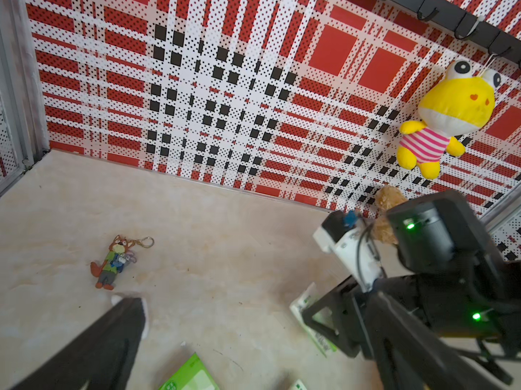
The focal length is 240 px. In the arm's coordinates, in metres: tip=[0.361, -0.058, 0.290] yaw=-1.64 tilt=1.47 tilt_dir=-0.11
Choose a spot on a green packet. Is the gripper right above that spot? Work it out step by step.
Green packet: at (193, 371)
Where the gripper would land: below the image
Error right in the image ~ 0.012 m
Error up in the image ~ 0.065 m
Image right, in the arm's axes = (cos(yaw), sin(yaw)) = (cos(-1.64), sin(-1.64)) = (-0.069, -0.998)
Image up, in the arm's axes = (-sin(yaw), cos(yaw)) = (0.998, -0.069)
Move = error right * image right + error up * image up = 0.012 * (-0.069, -0.998) + 0.065 * (0.998, -0.069) = (0.064, -0.016) m
Goal = tip + move = (0.361, -0.058) + (0.064, -0.016) = (0.425, -0.074) m
Distance to move = sqrt(0.064**2 + (-0.016)**2) = 0.066 m
Lined up (within 0.02 m)? 0.066 >= 0.02, so no
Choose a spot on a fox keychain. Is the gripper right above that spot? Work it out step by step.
Fox keychain: at (119, 256)
Where the gripper would land: below the image
Error right in the image ~ -0.125 m
Error up in the image ~ 0.190 m
Image right, in the arm's axes = (cos(yaw), sin(yaw)) = (cos(-1.64), sin(-1.64)) = (-0.069, -0.998)
Image up, in the arm's axes = (-sin(yaw), cos(yaw)) = (0.998, -0.069)
Move = error right * image right + error up * image up = -0.125 * (-0.069, -0.998) + 0.190 * (0.998, -0.069) = (0.198, 0.112) m
Goal = tip + move = (0.361, -0.058) + (0.198, 0.112) = (0.559, 0.054) m
Distance to move = sqrt(0.198**2 + 0.112**2) = 0.227 m
Lined up (within 0.02 m)? 0.227 >= 0.02, so no
